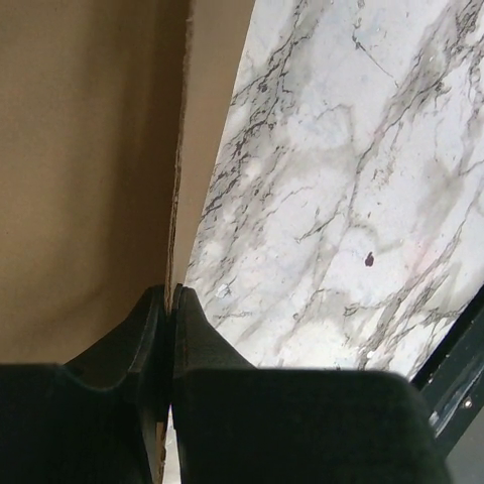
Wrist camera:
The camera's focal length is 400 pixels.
Operator: In this picture, the cardboard at (x=20, y=125) is left of the gripper or right?
Robot: left
Operator: Along the approach vector, what's the offset from the TCP to the cardboard at (x=20, y=125)?
Robot: 2.9 centimetres
